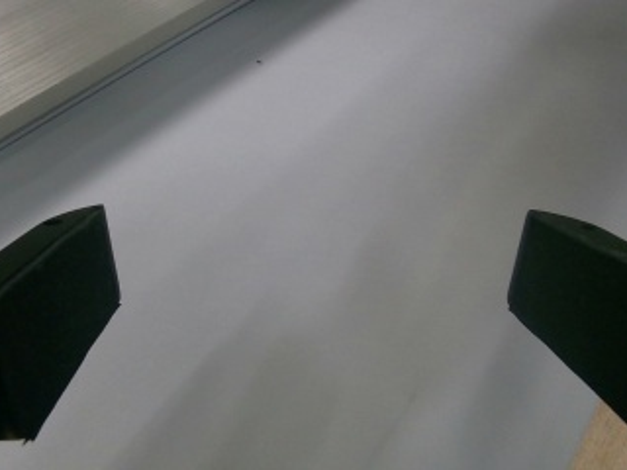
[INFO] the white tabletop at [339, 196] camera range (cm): 18
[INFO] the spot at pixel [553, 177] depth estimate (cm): 19
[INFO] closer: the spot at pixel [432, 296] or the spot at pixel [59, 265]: spot at pixel [59, 265]
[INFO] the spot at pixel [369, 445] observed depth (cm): 13
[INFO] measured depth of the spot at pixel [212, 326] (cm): 14
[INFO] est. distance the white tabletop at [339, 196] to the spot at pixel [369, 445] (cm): 9
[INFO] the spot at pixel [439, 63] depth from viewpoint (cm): 23
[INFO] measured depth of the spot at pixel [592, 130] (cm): 21
